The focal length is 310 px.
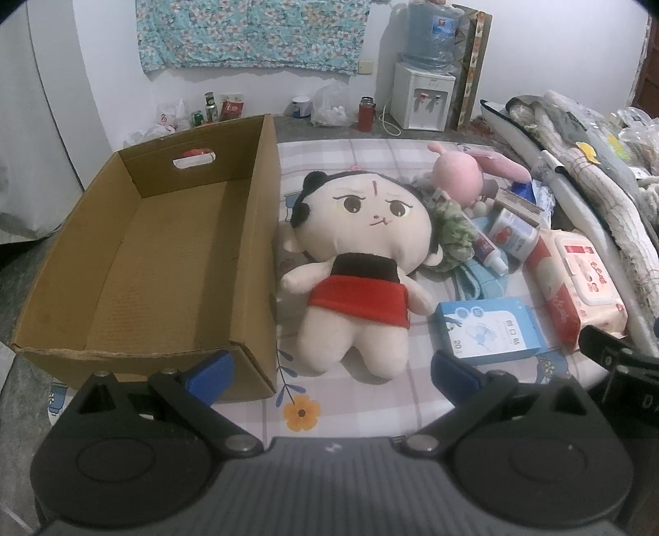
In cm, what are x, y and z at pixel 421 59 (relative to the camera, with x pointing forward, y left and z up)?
(122.9, -45.2, 112.9)

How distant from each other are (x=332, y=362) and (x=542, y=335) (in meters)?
0.26

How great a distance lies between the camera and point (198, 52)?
1182 millimetres

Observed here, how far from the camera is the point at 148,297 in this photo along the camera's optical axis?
0.36 m

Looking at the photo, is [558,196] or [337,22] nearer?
[558,196]

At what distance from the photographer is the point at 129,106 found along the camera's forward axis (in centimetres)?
111.7

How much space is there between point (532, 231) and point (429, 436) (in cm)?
38.2

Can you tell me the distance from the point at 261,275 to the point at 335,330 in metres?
0.08

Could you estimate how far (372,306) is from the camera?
25.6cm

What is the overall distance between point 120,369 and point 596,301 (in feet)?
1.63

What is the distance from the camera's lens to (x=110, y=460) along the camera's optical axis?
0.04m

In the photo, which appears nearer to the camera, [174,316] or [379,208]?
[379,208]

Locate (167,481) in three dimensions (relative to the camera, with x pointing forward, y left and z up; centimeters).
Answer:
(4.3, 3.1, -3.8)

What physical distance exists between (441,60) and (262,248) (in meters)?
1.56

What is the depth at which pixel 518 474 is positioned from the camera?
0.04 m

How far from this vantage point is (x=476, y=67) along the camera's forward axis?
4.095 feet

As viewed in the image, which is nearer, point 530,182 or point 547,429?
point 547,429

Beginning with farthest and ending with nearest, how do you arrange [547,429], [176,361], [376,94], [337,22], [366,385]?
[376,94]
[337,22]
[366,385]
[176,361]
[547,429]

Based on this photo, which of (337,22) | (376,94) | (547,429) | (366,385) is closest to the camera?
(547,429)

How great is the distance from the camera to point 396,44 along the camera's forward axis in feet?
4.28

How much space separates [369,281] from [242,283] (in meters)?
0.11

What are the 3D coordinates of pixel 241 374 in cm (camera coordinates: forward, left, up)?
(21.7, 6.8, -7.0)

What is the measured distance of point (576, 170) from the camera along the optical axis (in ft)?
1.21
